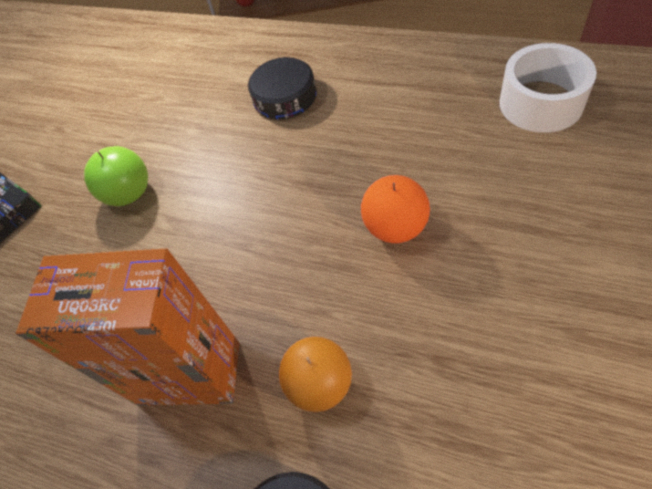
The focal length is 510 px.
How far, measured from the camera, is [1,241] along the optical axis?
0.605 meters

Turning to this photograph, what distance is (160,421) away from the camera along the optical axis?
46.5 cm

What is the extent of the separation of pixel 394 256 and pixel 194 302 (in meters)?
0.218

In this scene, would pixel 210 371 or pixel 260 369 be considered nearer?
pixel 210 371

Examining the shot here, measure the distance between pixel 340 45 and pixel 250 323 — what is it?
1.388ft

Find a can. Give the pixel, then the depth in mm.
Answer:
[282,88], 628 mm

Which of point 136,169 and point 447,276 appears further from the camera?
point 136,169

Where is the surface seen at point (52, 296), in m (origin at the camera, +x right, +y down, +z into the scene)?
(-0.181, 0.034, 0.338)

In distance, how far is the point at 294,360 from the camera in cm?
42.0

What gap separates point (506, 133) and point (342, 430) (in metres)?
0.375

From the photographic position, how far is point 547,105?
0.546 m

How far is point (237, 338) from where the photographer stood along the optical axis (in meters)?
0.498

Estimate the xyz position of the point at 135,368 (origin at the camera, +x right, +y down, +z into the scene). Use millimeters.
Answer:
(-142, 92, 382)

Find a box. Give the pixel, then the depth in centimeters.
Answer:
(132,327), 31.7 centimeters

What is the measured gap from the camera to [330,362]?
0.416m

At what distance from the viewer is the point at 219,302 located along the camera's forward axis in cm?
52.2

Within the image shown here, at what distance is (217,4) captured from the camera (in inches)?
84.04

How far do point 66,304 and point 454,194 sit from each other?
0.389m
